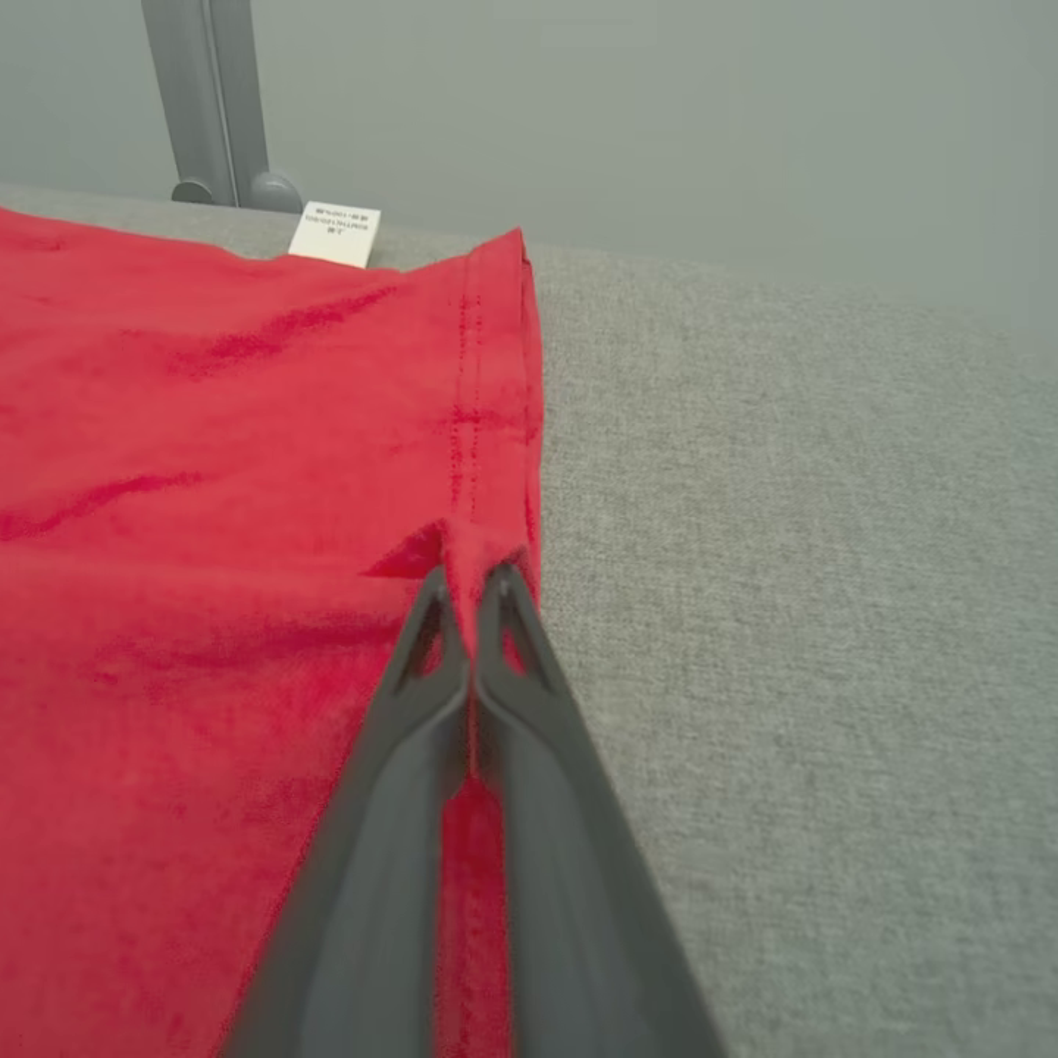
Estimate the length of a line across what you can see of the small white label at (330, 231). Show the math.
Physical size: about 2.7 cm
Edges: (297, 225), (373, 240)
Size in pixels = sqrt((373 - 297)^2 + (240 - 225)^2) = 77 px
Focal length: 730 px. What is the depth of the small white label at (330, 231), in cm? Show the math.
Distance = focal length * physical size / size in pixels = 730 * 2.7 / 77 = 25.6 cm
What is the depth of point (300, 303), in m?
0.202
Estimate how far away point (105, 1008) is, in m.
0.097
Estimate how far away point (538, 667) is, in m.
0.085
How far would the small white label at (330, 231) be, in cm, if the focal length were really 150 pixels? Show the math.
Distance = focal length * physical size / size in pixels = 150 * 2.7 / 77 = 5.3 cm
